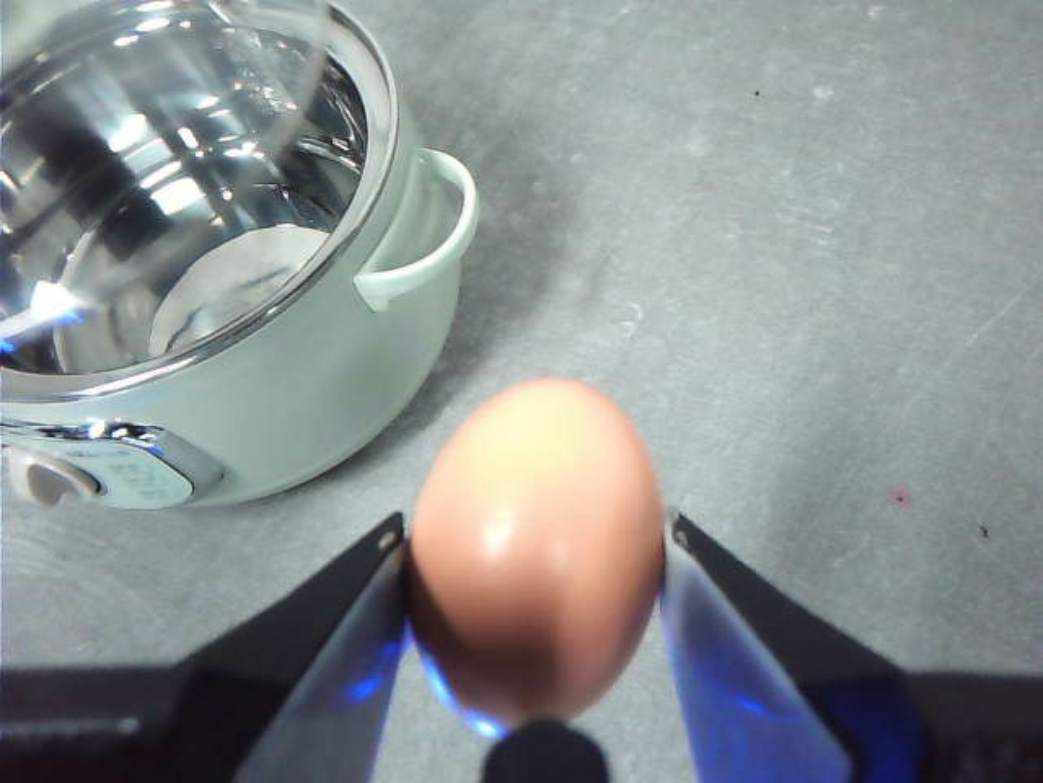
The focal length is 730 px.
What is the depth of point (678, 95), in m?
0.483
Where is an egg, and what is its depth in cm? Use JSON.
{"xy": [538, 529], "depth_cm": 10.5}
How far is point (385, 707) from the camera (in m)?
0.111
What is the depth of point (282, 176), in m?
0.408
